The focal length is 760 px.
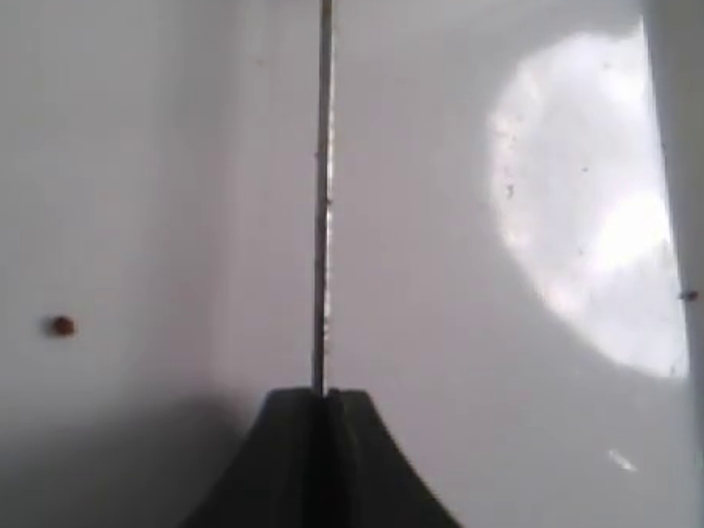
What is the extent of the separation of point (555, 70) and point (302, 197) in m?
0.06

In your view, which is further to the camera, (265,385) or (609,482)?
(609,482)

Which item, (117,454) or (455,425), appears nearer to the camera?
(117,454)

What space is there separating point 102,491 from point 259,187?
0.05 metres

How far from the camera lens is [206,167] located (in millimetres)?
122

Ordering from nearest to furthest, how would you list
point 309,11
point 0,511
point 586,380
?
point 0,511 < point 309,11 < point 586,380

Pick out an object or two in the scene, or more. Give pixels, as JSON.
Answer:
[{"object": "metal skewer", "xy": [323, 184]}]

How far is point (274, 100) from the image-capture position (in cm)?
12.7

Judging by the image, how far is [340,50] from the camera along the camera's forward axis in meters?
0.13

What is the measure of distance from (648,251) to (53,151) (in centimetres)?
12.6

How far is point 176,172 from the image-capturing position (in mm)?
119

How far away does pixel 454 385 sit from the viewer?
147 mm

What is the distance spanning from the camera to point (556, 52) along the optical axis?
15.8 centimetres

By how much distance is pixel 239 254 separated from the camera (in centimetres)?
12.5

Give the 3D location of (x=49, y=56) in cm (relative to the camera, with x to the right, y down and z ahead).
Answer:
(-4.4, -3.0, 11.0)

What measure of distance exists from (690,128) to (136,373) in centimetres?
13.3

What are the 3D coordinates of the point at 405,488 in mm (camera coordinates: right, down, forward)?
(6, 25, 88)

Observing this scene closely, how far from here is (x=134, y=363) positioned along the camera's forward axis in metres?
0.12
